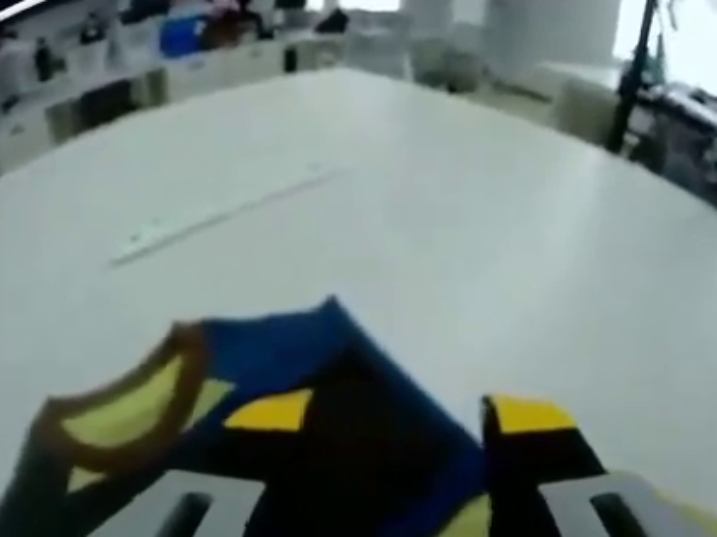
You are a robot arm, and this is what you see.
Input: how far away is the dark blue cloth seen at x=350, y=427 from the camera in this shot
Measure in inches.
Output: The camera is 7.1 in from the dark blue cloth seen at x=350, y=427.
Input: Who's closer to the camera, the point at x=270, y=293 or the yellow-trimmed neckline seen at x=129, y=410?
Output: Should be the yellow-trimmed neckline seen at x=129, y=410.
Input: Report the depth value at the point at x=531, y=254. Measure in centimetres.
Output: It's 30.3 cm away.
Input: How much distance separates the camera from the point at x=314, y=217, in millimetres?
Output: Maybe 347 mm.
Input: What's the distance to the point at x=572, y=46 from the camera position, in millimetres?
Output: Close to 3247 mm.
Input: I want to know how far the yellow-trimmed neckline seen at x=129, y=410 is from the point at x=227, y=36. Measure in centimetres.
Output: Straight line: 234.7 cm.
